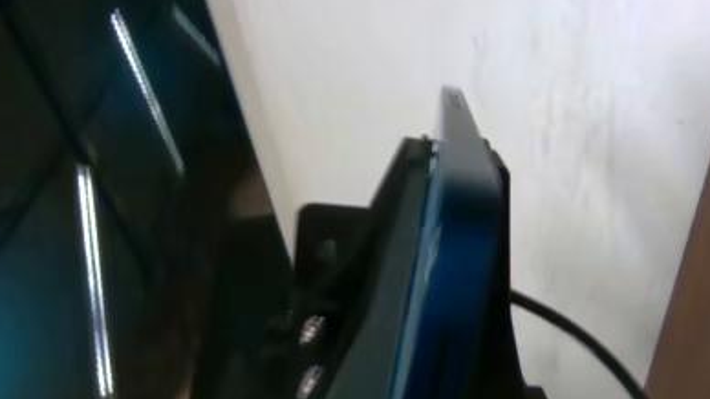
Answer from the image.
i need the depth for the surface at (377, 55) 17.4in
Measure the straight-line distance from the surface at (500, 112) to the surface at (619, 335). 13.3in
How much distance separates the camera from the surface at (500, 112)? 18.5in
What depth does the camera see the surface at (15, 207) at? 23.7in
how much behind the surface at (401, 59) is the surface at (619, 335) 7.8in
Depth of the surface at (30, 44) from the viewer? 19.6in
